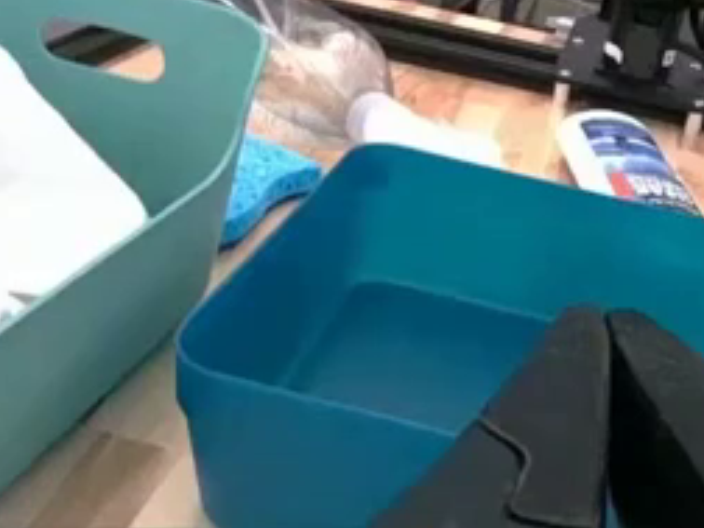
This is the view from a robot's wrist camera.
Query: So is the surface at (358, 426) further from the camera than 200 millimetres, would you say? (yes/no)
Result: Yes
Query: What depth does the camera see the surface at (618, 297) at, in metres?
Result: 0.411 metres.
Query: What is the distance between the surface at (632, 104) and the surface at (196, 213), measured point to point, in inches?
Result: Looks like 18.2 inches.
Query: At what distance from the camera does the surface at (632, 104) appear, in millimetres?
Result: Its depth is about 699 millimetres.
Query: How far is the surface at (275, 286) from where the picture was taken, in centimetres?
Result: 34.6 centimetres or so.
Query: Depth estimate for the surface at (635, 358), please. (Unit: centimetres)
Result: The depth is 8.5 centimetres.
